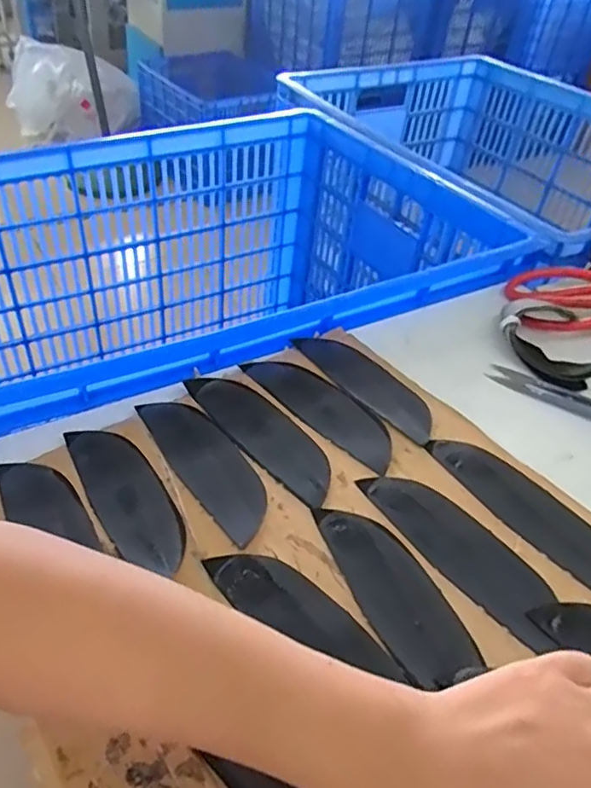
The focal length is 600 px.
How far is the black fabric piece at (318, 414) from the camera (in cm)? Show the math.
Endpoints: (243, 364), (388, 467)
True span ≈ 13.7 cm
Apparent span = √((388 - 243)² + (467 - 364)²) = 178 px
Depth = focal length × true span / apparent span = 600 × 13.7 / 178 = 46.2 cm
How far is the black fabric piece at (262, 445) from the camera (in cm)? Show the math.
Endpoints: (189, 379), (325, 500)
True span ≈ 13.4 cm
Apparent span = √((325 - 189)² + (500 - 379)²) = 182 px
Depth = focal length × true span / apparent span = 600 × 13.4 / 182 = 44.2 cm
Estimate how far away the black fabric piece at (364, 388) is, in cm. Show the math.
Endpoints: (293, 340), (430, 439)
True span ≈ 13.7 cm
Apparent span = √((430 - 293)² + (439 - 340)²) = 169 px
Depth = focal length × true span / apparent span = 600 × 13.7 / 169 = 48.6 cm
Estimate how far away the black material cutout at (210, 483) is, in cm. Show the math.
Endpoints: (140, 405), (253, 538)
True span ≈ 12.2 cm
Apparent span = √((253 - 140)² + (538 - 405)²) = 175 px
Depth = focal length × true span / apparent span = 600 × 12.2 / 175 = 41.8 cm
